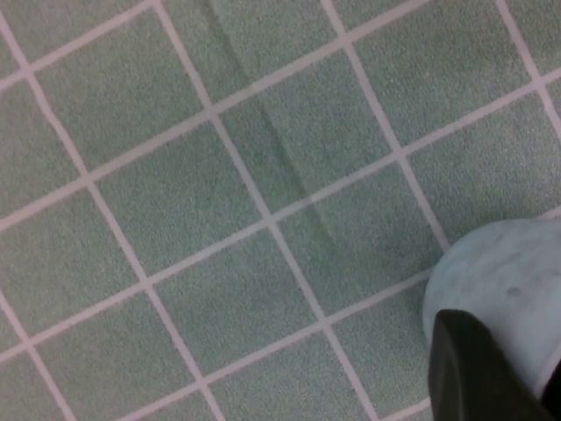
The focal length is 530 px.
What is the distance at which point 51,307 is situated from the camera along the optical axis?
0.186 m

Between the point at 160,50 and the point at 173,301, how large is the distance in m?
0.084

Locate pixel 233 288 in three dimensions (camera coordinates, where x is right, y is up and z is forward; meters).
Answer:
(-0.017, -0.025, 0.182)

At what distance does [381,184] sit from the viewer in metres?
0.176

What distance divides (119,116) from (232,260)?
61 millimetres

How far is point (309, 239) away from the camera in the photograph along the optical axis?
7.05 inches

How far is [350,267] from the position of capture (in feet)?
0.588

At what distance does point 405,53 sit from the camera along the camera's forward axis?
0.172 m

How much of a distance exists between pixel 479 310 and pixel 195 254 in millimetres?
97

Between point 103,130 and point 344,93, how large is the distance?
0.266 ft

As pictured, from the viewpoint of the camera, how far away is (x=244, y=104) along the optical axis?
0.176m

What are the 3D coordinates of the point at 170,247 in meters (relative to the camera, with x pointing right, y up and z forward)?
(-0.038, -0.011, 0.182)

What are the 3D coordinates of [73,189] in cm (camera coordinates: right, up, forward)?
(-7.1, 0.9, 18.2)

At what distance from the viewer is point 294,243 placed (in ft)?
0.589

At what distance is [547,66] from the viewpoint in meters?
0.170

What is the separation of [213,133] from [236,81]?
0.062 feet

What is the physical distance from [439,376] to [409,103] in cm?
9.4

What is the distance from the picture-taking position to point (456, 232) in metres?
0.176
